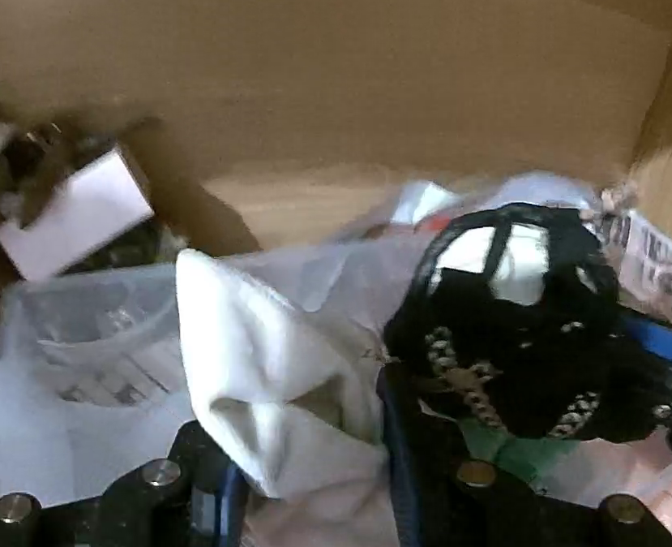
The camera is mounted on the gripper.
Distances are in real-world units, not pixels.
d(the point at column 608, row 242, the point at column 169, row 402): 413 mm
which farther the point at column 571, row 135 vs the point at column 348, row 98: the point at column 571, row 135
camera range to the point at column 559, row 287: 145 mm
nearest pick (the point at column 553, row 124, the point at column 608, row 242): the point at column 553, row 124
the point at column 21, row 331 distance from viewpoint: 157 mm
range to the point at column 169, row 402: 225 mm
